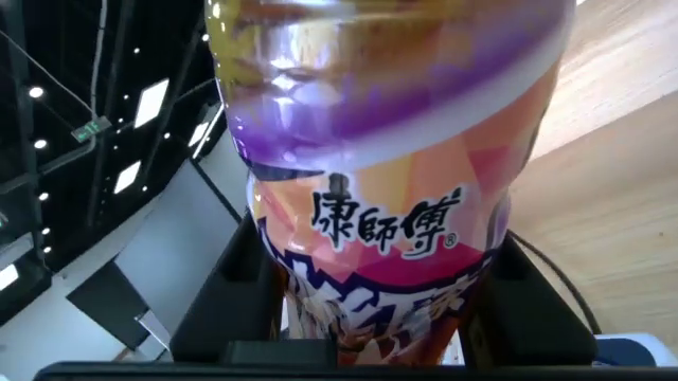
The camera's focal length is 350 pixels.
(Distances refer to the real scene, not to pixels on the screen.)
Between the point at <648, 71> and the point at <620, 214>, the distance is one hundred fifty-six millimetres.
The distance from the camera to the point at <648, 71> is three hundred thirty-four millimetres.
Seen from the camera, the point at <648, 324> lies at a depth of two hundred fourteen millimetres.
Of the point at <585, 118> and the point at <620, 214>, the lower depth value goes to the point at <620, 214>.
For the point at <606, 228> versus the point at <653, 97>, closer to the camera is the point at <606, 228>.
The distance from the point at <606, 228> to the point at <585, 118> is one hundred fifty-six millimetres.
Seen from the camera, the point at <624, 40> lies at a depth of three hundred twenty-seven millimetres.
